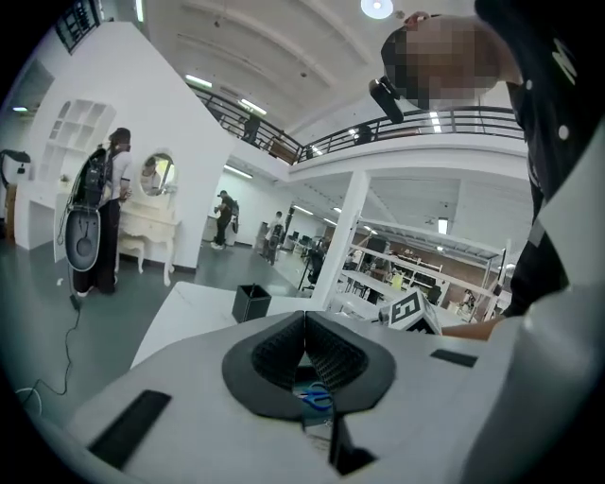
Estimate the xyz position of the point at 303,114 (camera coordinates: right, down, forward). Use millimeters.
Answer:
(6, -4959, 4633)

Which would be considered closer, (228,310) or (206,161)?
(228,310)

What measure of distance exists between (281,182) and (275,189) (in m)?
0.61

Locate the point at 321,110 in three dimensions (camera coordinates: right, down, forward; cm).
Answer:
(60.0, -428.5, 376.5)

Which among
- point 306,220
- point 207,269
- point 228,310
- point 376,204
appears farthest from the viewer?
point 306,220

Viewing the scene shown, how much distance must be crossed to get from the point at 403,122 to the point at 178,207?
3.85m

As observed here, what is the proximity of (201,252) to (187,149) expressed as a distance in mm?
2219

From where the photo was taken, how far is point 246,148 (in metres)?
3.24

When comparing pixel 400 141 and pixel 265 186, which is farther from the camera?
pixel 265 186

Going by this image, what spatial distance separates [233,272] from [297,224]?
493.5 centimetres

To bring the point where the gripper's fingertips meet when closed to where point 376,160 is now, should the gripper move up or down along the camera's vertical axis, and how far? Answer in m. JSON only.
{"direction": "up", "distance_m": 1.286}

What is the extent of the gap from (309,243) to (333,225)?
1545 mm

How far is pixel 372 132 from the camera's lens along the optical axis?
2.39 meters

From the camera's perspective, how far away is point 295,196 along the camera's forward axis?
5888mm

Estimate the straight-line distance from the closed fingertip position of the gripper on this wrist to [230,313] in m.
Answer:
0.49

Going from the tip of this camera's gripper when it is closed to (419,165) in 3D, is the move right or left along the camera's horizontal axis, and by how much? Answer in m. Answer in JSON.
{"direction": "right", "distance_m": 1.471}

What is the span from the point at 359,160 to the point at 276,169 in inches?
98.41

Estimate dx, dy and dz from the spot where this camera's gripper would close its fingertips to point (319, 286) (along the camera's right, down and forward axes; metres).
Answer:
(0.250, 0.759, 2.228)

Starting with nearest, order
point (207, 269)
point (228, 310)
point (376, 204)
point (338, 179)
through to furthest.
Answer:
point (228, 310) < point (207, 269) < point (338, 179) < point (376, 204)

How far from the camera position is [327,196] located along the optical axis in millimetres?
4981

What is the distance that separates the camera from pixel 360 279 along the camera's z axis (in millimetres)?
1934

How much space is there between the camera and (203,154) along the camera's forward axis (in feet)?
5.23

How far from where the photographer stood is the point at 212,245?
362.9 centimetres

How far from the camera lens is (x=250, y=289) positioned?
479 millimetres

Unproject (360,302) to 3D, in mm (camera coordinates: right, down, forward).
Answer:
(955, 1077, 2189)

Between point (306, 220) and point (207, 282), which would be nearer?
point (207, 282)

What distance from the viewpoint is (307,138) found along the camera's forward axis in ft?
22.82
